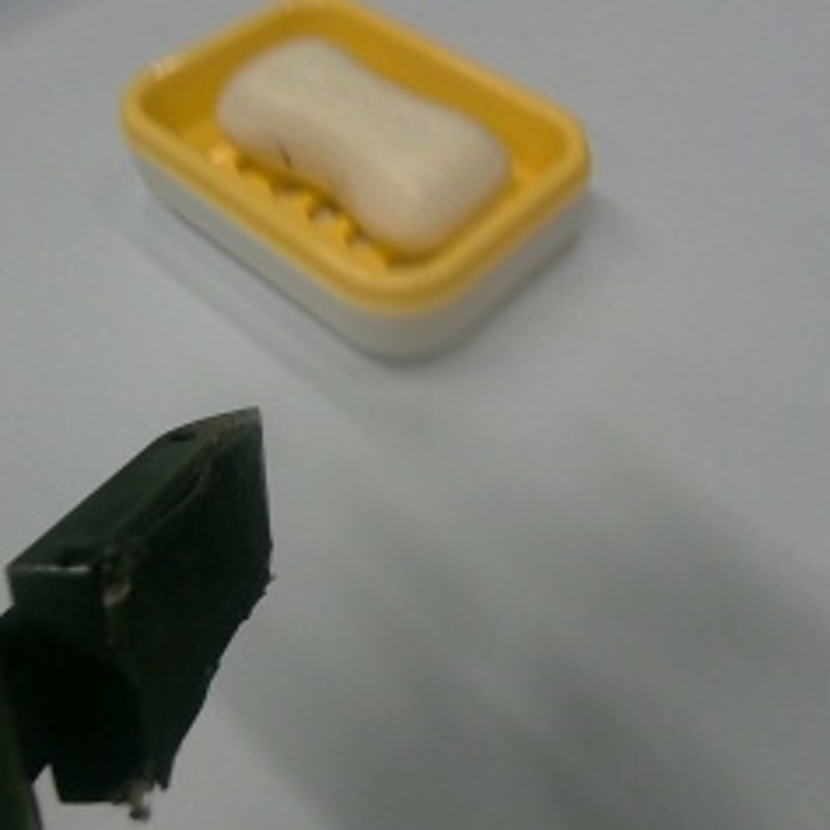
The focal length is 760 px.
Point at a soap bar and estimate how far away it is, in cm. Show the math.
Location: (316, 117)
Opposite edges: (331, 198), (391, 84)
Size in the image = sqrt((391 - 331)^2 + (198 - 84)^2) = 129 px
Real size ≈ 3.9 cm
Depth = focal length * real size / size in the image = 760 * 3.9 / 129 = 23.0 cm
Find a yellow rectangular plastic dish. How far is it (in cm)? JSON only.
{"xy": [400, 302], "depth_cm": 19.3}
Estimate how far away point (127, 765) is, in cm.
6.6
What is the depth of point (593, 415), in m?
0.21
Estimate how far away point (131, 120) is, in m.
0.22
